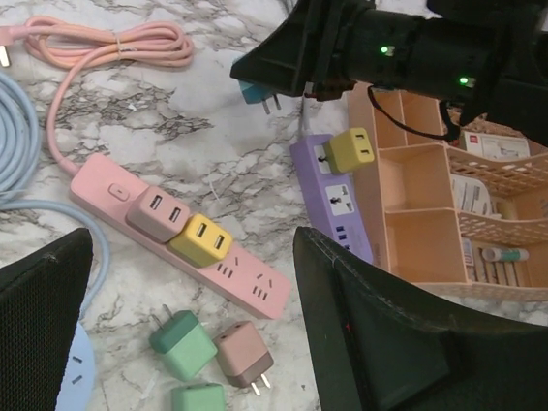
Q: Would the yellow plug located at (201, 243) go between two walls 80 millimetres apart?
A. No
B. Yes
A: B
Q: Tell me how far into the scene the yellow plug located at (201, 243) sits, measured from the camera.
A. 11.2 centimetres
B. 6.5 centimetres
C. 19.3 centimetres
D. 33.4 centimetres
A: D
